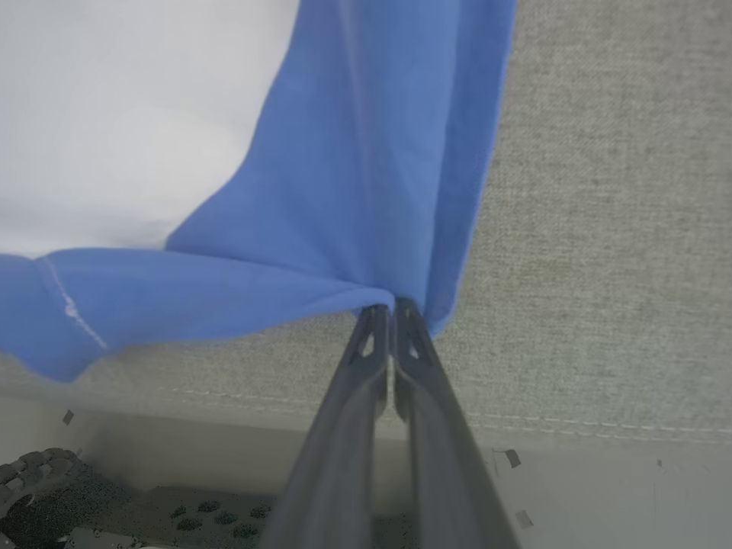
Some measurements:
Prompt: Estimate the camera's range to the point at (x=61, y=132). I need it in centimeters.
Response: 13.3 cm.

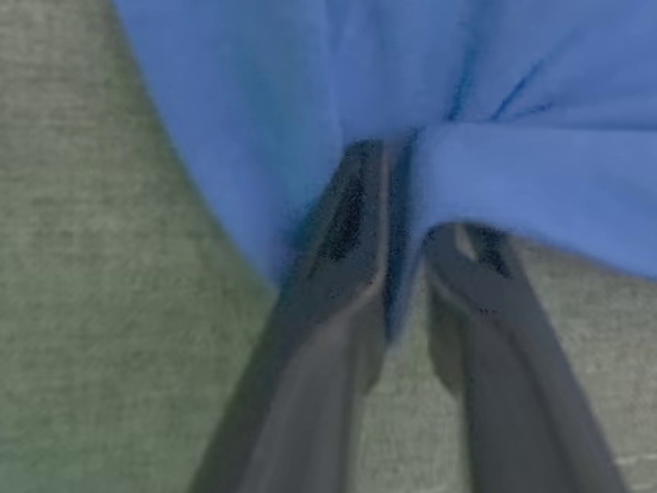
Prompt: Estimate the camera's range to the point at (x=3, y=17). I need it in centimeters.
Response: 8.4 cm.

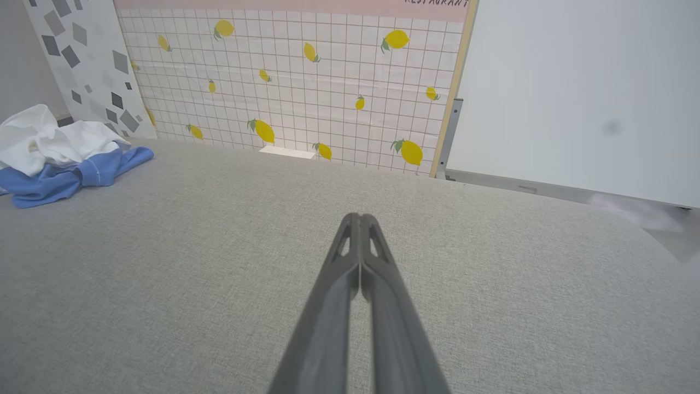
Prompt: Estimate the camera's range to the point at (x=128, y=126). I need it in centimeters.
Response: 123.4 cm.

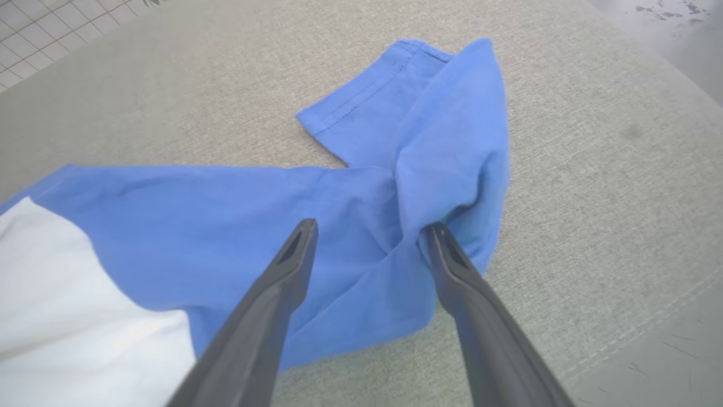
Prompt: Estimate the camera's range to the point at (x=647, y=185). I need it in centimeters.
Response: 14.6 cm.

